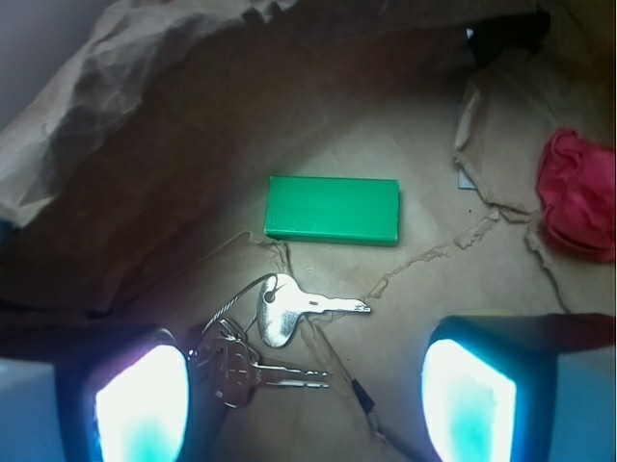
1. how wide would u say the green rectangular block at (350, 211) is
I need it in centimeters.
Approximately 2.9 centimeters.
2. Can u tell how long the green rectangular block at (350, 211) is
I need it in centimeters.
It measures roughly 6.0 centimeters.
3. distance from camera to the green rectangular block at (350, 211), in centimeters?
The green rectangular block at (350, 211) sits about 14.4 centimeters away.
